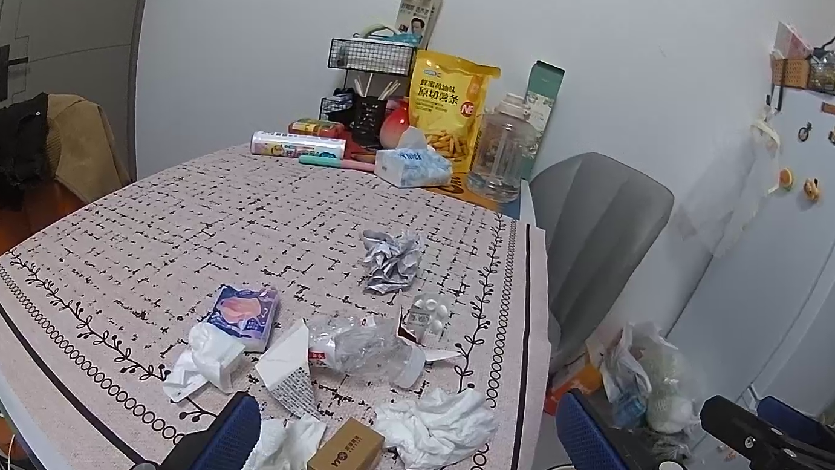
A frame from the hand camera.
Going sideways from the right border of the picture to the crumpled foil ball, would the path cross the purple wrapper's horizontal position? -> No.
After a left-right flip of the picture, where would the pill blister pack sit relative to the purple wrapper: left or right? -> Left.
